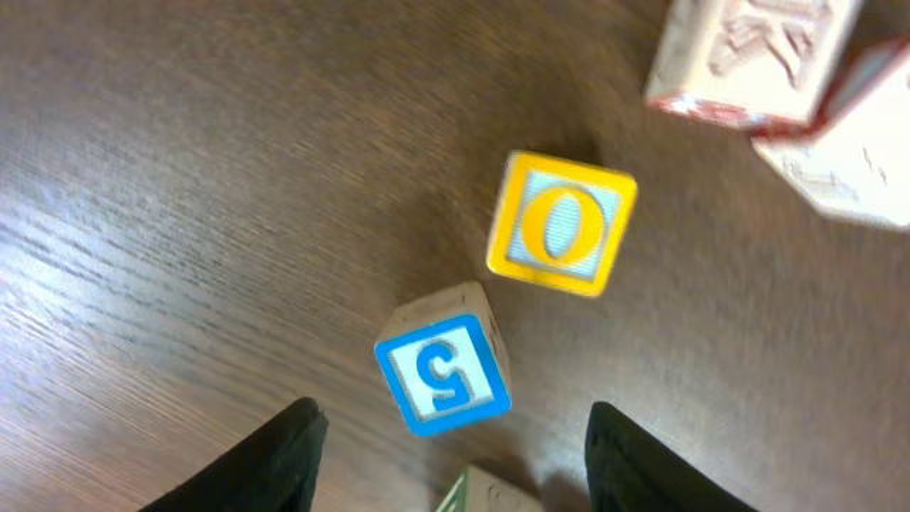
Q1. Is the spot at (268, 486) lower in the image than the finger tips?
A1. Yes.

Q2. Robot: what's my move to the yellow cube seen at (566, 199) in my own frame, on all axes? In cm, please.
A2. Right by 2.8cm, up by 3.7cm, forward by 3.5cm.

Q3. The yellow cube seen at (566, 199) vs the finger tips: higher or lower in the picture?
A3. Higher.

